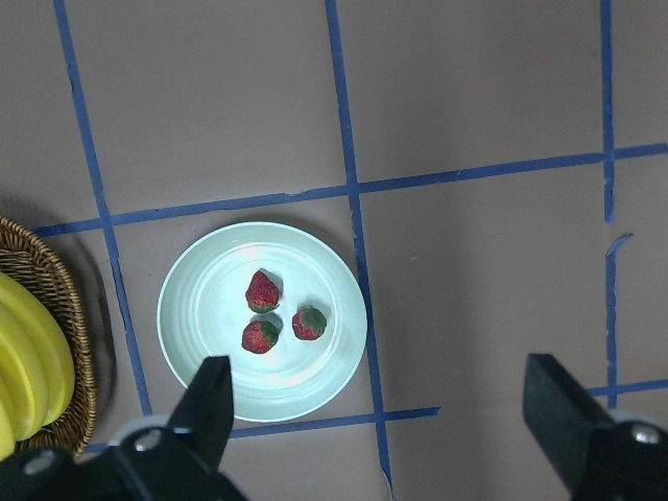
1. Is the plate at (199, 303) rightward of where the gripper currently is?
No
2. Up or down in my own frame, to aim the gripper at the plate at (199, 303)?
down
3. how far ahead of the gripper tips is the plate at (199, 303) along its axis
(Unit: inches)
12.0
